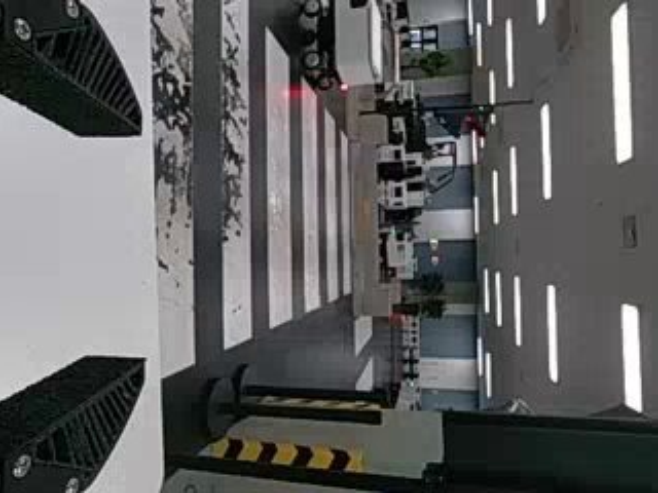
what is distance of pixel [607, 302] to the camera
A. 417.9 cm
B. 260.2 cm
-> A. 417.9 cm
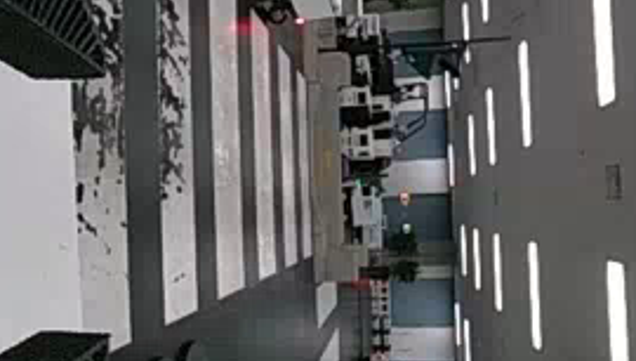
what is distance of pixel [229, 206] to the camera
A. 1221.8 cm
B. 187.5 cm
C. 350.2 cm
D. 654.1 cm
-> C. 350.2 cm
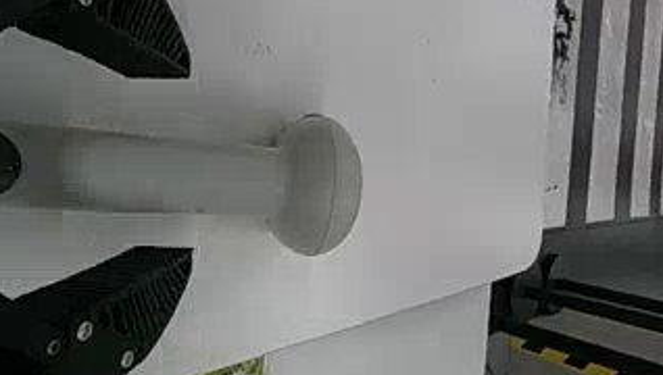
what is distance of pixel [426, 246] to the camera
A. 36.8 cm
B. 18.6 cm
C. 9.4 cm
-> A. 36.8 cm
